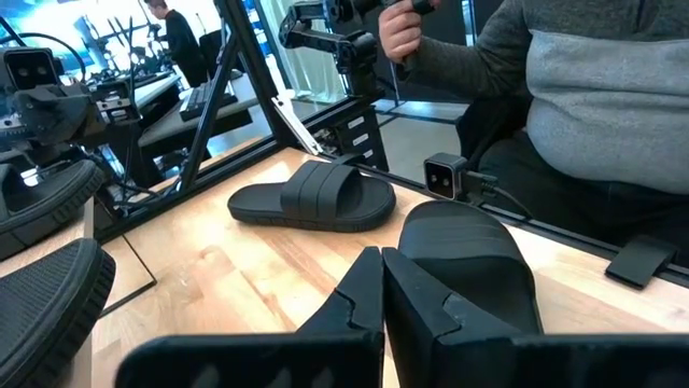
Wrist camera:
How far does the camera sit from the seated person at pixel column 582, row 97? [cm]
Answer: ~60.5 centimetres
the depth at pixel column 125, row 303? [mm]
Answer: ~432 millimetres
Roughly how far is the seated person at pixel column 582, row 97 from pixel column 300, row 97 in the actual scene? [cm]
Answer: ~391.9 centimetres
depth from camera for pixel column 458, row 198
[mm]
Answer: ~400 millimetres
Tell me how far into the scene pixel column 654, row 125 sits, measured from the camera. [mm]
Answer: ~546 millimetres
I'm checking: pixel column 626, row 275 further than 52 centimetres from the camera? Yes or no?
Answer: no
